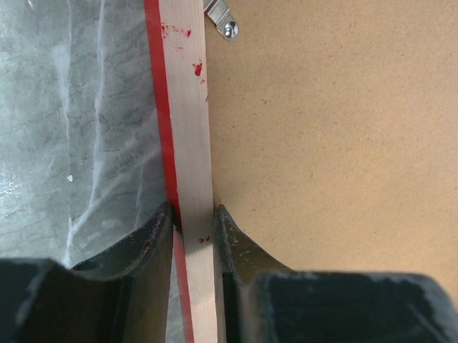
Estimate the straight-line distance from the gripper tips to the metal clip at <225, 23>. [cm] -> It measures 8.2 cm.
